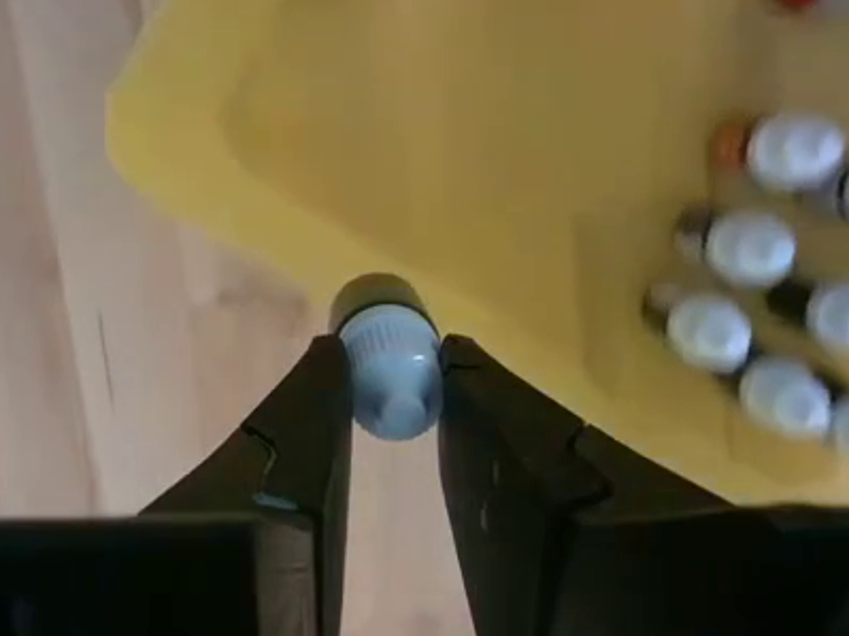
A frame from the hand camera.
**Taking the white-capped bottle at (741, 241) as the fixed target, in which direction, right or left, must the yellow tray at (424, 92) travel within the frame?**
right

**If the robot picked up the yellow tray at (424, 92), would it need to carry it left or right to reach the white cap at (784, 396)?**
right

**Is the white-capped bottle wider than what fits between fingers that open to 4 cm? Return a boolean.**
false

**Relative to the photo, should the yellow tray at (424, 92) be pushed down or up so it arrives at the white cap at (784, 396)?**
down

